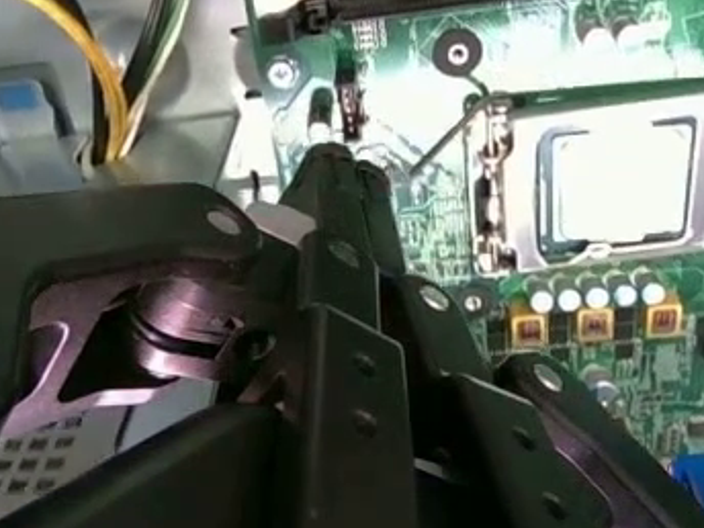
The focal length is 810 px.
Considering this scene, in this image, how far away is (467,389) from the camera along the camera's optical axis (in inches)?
4.00

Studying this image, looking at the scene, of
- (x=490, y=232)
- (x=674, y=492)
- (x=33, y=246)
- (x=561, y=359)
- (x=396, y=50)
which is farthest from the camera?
(x=561, y=359)

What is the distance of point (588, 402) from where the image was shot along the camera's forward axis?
124mm

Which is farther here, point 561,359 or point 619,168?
point 561,359

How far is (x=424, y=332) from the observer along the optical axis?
118 millimetres

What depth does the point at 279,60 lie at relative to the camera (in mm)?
201

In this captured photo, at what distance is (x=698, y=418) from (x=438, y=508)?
0.658ft

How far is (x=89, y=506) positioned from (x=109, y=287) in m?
0.04

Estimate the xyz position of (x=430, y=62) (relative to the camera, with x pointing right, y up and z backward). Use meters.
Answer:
(0.019, 0.050, -0.203)

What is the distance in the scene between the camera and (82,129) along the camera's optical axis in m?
0.23

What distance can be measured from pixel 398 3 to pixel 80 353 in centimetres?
12.1

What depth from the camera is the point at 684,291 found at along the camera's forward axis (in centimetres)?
23.7

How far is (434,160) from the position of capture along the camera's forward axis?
0.22 meters

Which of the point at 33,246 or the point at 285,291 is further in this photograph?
the point at 285,291

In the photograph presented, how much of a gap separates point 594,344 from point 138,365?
174 mm

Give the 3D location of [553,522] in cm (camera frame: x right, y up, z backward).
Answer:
(2.0, -2.6, -8.5)

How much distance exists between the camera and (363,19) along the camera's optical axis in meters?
0.19

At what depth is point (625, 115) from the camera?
0.668ft

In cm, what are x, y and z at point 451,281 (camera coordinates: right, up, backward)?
(2.8, -0.5, -23.8)

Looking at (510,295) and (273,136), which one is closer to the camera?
(273,136)

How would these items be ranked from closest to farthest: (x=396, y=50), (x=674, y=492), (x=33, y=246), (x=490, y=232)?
(x=33, y=246) → (x=674, y=492) → (x=396, y=50) → (x=490, y=232)

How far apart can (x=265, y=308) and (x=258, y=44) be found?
10.9 cm

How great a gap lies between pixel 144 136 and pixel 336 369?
5.73 inches
